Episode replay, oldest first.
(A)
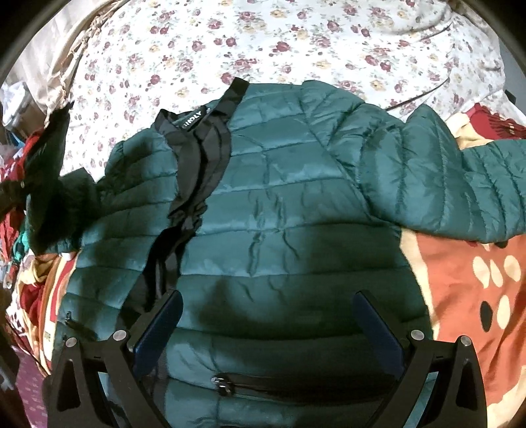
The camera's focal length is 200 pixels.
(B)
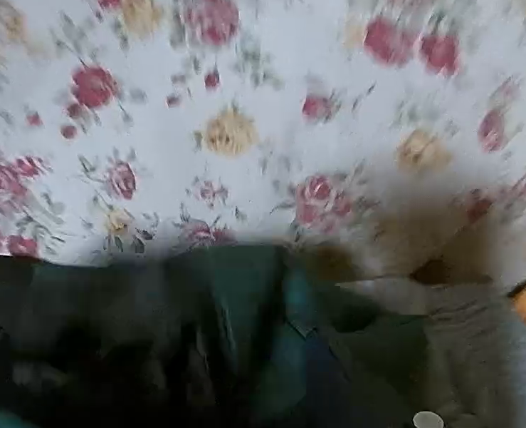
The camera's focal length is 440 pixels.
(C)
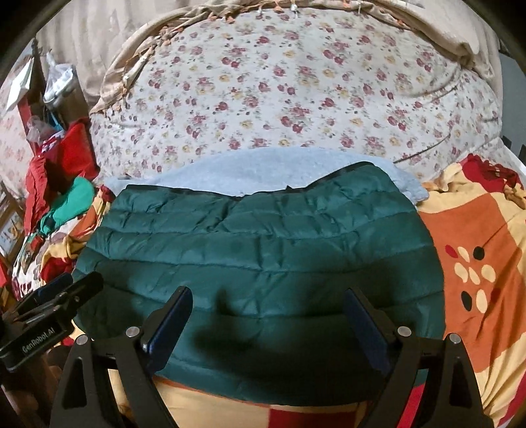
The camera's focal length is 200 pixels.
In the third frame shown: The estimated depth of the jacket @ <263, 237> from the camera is 7.7 in.
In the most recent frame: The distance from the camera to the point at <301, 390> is 4.1 in.
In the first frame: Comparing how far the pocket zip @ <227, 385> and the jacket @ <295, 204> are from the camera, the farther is the jacket.
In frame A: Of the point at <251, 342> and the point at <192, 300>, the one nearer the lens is the point at <251, 342>.
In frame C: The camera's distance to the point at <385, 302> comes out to 5.0 in.
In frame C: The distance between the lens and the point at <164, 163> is 19.8 in.
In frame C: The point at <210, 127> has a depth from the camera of 17.8 in.
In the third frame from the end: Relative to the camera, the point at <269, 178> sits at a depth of 8.3 in.
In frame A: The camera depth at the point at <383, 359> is 2.6 in.
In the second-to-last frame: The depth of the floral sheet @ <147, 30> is 8.5 in.
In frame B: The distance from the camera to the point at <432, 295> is 7.9 in.
